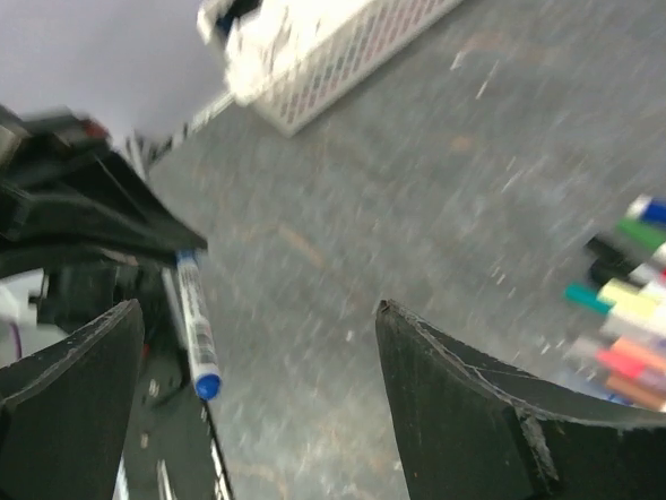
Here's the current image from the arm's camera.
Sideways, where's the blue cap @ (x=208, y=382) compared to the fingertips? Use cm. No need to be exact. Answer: 2 to the left
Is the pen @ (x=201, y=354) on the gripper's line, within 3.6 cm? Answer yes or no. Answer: no
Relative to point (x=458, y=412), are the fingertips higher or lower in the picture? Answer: higher
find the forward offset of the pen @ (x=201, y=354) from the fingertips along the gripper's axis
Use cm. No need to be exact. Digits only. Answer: 2
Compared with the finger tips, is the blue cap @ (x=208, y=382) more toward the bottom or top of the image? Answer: bottom
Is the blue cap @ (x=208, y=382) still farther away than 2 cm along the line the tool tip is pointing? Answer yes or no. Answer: no
